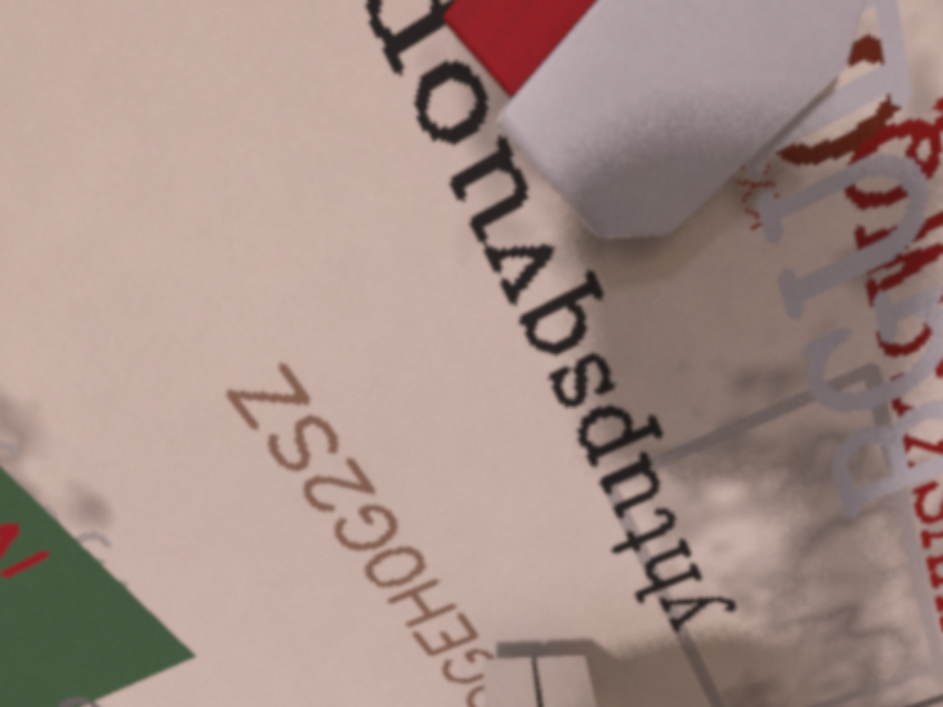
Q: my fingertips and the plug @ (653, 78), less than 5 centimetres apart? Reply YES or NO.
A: NO.
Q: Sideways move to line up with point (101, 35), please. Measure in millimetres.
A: 54 left
